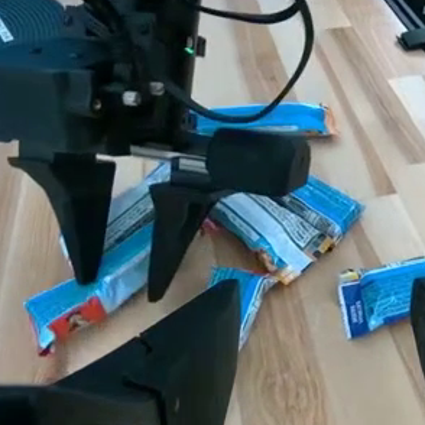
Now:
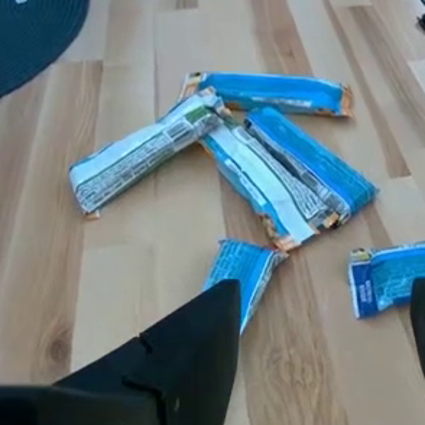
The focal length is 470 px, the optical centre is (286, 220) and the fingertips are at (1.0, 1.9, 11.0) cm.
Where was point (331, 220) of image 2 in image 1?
[326, 245]
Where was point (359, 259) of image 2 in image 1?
[348, 280]
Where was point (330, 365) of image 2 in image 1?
[323, 387]
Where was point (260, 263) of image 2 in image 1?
[251, 289]
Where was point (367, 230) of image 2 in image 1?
[356, 250]
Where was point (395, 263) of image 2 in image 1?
[384, 282]
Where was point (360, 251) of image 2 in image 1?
[350, 271]
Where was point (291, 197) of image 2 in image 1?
[282, 228]
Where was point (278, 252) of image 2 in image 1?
[267, 277]
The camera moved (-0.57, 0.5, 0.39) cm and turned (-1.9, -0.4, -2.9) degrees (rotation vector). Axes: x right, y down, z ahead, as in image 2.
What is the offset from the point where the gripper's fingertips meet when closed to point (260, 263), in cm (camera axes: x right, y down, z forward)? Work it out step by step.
In image 1: (251, 289)
Lens distortion: small
With the camera's turn undone = (251, 289) rotated by (1.9, 0.4, 2.9) degrees = (251, 271)
Disparity in x = 251 - 260 = -9 px, too small to triangulate
Depth ≈ 25.9 cm
Right of the camera = (x - centre x) × depth / focal length = (260 - 286) × 25.9 / 470 = -1.4 cm
Down from the camera = (y - centre y) × depth / focal length = (263 - 220) × 25.9 / 470 = 2.4 cm
Offset = (right, down, depth) - fingertips = (-1.4, 2.4, 25.9) - (1.0, 1.9, 11.0) = (-2.4, 0.5, 14.9) cm
Between the fingers? no
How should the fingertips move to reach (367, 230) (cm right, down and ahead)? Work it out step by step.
In image 1: (356, 250)
Lens distortion: small
With the camera's turn undone = (356, 250) rotated by (1.9, 0.4, 2.9) degrees = (358, 238)
Disparity in x = 358 - 367 = -9 px, too small to triangulate
Depth ≈ 30.1 cm
Right of the camera = (x - centre x) × depth / focal length = (367 - 286) × 30.1 / 470 = 5.2 cm
Down from the camera = (y - centre y) × depth / focal length = (230 - 220) × 30.1 / 470 = 0.6 cm
Offset = (right, down, depth) - fingertips = (5.2, 0.6, 30.1) - (1.0, 1.9, 11.0) = (4.2, -1.3, 19.1) cm
Between the fingers? no
